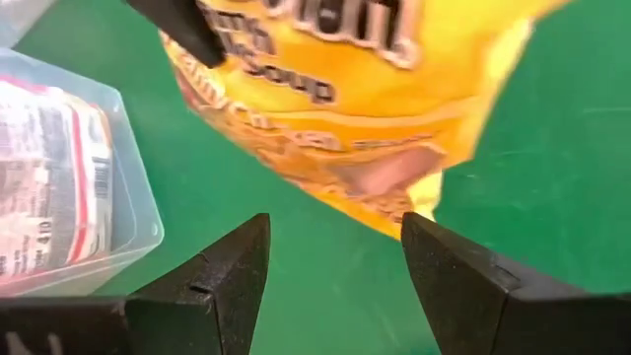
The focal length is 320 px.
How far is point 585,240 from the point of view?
120 millimetres

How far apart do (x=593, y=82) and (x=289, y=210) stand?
147 millimetres

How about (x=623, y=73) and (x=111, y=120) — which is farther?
(x=111, y=120)

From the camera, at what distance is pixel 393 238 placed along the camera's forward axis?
6.10 inches

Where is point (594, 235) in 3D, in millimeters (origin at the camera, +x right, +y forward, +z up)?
(106, 119, -22)

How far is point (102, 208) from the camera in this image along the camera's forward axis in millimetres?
225

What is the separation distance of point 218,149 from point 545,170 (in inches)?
7.08

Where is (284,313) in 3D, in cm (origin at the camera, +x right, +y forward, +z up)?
(-1.6, 18.2, -7.7)

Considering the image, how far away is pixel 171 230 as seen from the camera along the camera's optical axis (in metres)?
0.231

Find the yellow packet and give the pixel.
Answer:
[356,108]

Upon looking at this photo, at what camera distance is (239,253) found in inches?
2.95

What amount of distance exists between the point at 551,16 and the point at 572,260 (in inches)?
3.86

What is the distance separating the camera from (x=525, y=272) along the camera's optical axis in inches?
2.59

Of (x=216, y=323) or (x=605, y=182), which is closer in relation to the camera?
(x=216, y=323)

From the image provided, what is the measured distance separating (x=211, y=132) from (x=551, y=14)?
7.56 inches

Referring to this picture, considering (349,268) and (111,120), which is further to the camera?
(111,120)

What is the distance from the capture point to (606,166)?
0.389ft

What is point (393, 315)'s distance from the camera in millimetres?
153
